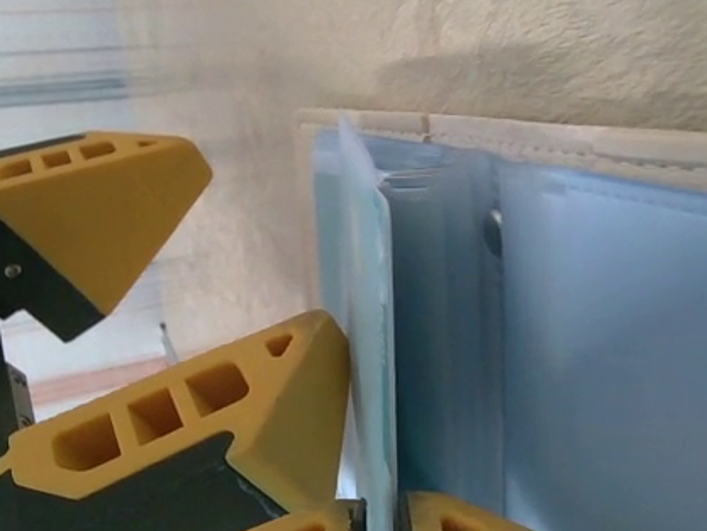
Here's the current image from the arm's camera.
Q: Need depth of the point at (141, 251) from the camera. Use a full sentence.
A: The point at (141, 251) sits 21.9 centimeters from the camera.
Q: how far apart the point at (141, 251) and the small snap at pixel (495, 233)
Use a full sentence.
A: A string stretched from the point at (141, 251) to the small snap at pixel (495, 233) would measure 15.0 centimeters.
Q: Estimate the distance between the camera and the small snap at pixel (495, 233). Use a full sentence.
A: From the lens, the small snap at pixel (495, 233) is about 9.8 centimeters away.
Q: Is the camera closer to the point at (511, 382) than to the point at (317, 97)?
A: yes
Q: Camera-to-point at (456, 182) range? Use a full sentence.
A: From where the picture was taken, the point at (456, 182) is about 9.6 centimeters away.
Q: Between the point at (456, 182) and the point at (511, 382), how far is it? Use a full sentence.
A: From the point at (511, 382) to the point at (456, 182) it is 3.1 centimeters.
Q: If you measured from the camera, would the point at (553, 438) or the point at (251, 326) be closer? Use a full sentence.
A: Between the point at (251, 326) and the point at (553, 438), the nearer to the camera turns out to be the point at (553, 438).
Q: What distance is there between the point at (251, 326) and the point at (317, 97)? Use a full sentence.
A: Measured point to point, the point at (251, 326) and the point at (317, 97) are 14.4 centimeters apart.
